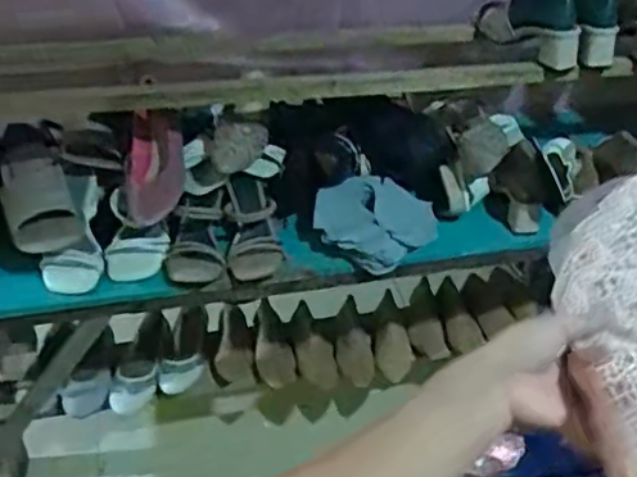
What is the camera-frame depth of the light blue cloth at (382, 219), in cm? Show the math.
Opposite edges: (313, 223), (438, 223)
Real size across the line of sight ≈ 20.6 cm
Apparent size = 438 - 313 = 125 px
Focal length ≈ 720 px
Depth = focal length × real size / apparent size = 720 × 20.6 / 125 = 118.7 cm
